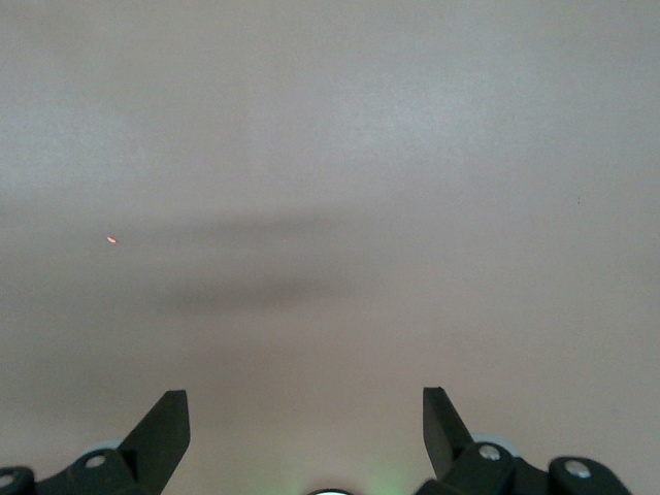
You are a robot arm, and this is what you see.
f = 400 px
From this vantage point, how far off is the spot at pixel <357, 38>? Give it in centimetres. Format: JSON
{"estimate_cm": 53.4}

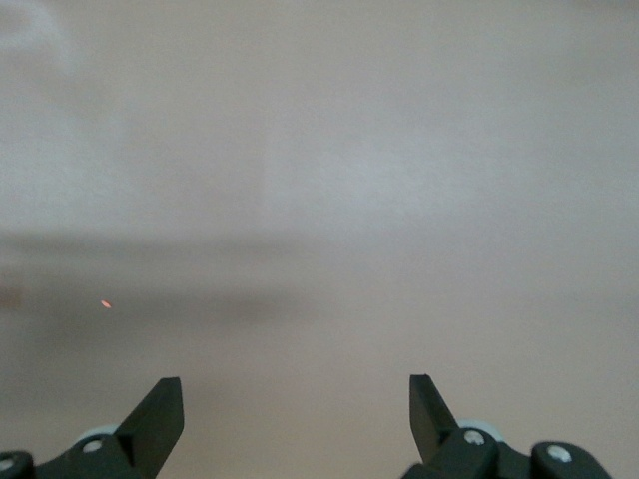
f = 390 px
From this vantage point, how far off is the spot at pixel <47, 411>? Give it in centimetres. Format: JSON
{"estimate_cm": 57.7}

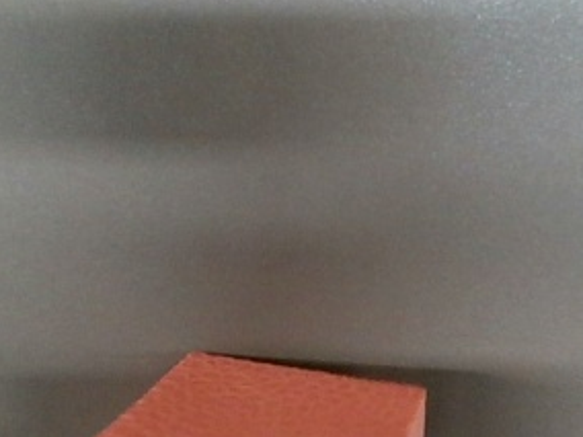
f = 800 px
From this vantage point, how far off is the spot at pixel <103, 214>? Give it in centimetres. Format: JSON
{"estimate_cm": 18.4}

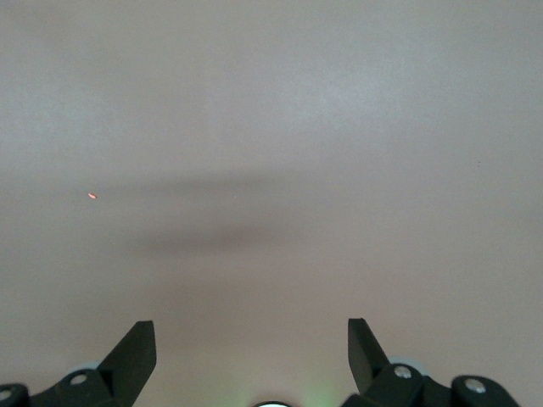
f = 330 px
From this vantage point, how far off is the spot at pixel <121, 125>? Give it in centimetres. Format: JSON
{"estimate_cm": 57.5}

